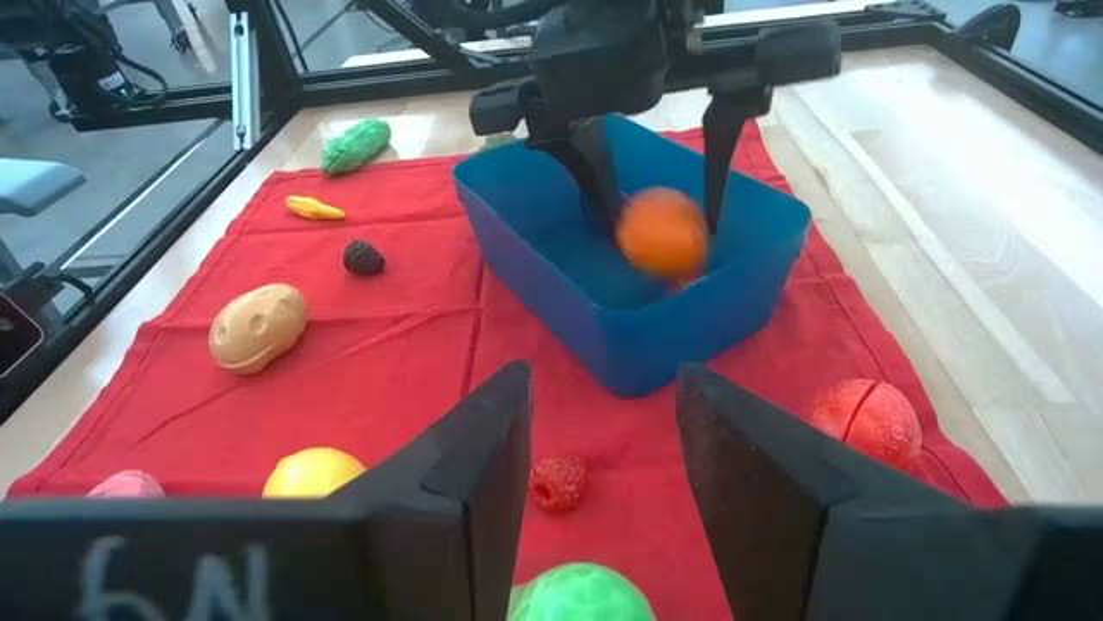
### Is the orange fruit near 660,226 narrow enough to fit between fingers that open to 10cm? Answer in JSON.
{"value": true}

### Which vertical direction in the image is the orange fruit near 660,226 from the blue container near 638,326? Answer up or down. Answer in JSON.
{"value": "up"}

### The red fruit near 557,476 stays where it is. Does the orange fruit near 660,226 need to move up or down in the image to get there? Answer in JSON.
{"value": "down"}

